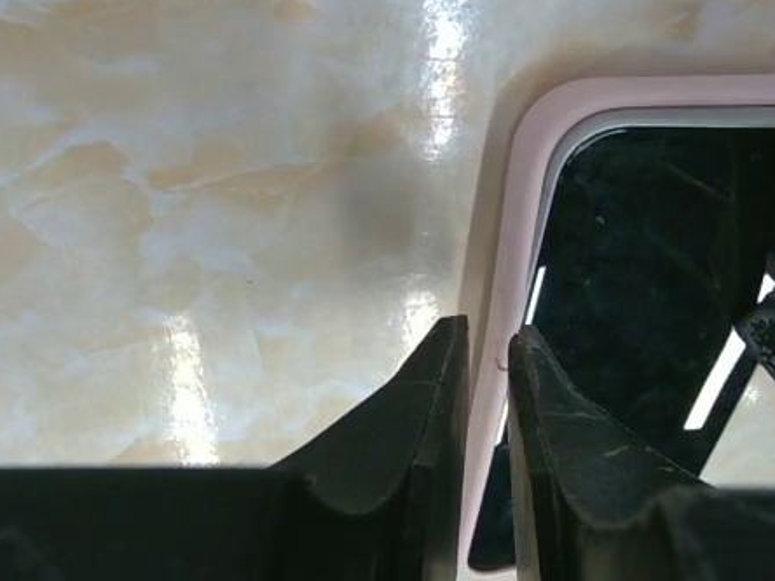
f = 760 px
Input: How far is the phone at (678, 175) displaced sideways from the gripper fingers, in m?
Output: Right 0.038 m.
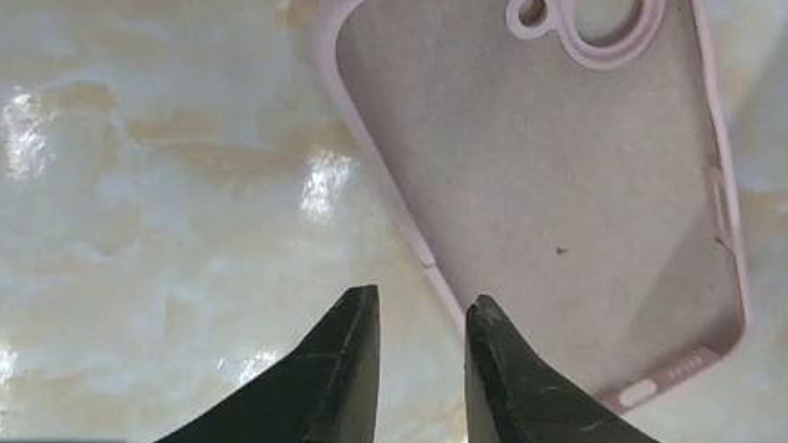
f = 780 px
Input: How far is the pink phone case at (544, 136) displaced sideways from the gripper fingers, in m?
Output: Right 0.029 m.
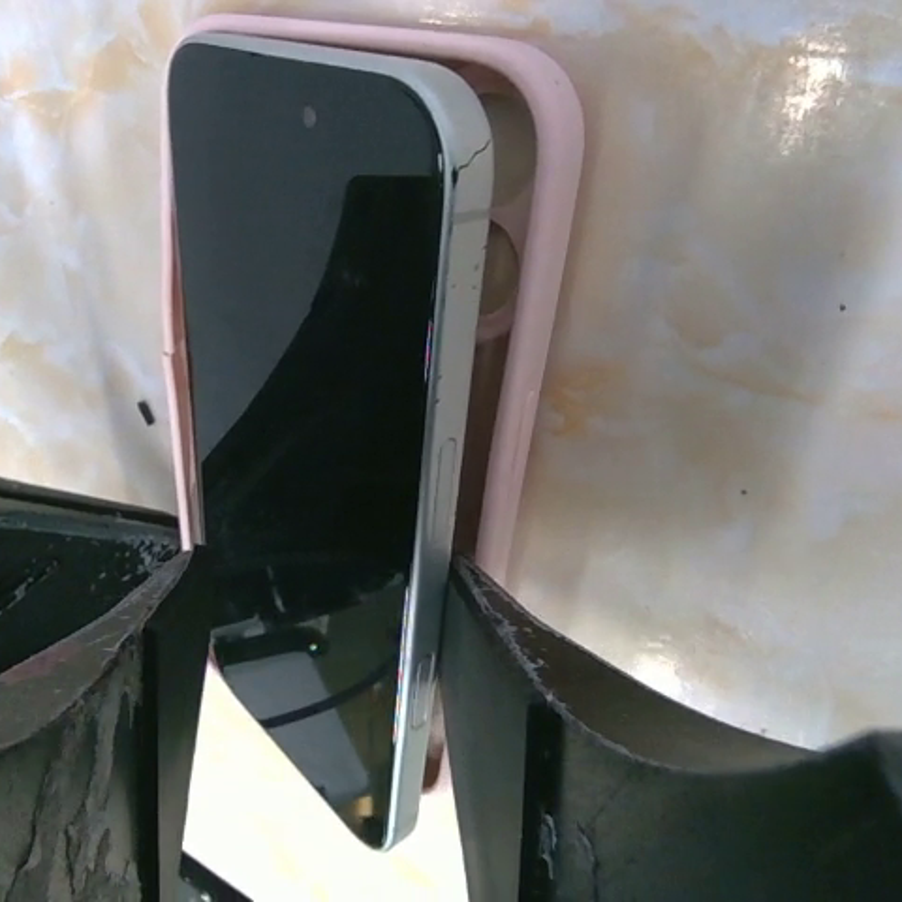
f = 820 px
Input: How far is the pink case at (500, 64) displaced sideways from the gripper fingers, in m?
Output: Right 0.026 m.
